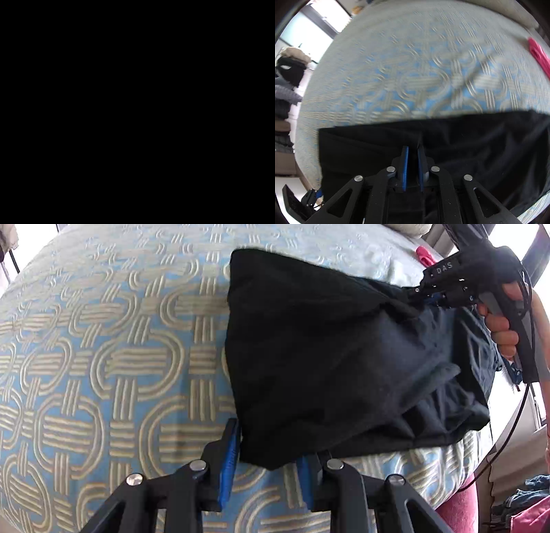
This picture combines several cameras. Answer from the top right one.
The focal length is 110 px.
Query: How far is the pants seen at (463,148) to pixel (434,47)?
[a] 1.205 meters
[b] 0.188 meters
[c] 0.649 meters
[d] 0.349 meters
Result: [b] 0.188 meters
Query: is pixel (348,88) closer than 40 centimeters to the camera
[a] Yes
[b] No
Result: [a] Yes
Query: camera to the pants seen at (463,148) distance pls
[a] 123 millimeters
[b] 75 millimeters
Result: [a] 123 millimeters
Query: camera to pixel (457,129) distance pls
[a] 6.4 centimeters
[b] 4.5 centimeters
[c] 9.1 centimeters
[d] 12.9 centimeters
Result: [d] 12.9 centimeters
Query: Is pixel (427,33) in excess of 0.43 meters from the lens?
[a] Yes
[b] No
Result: [b] No
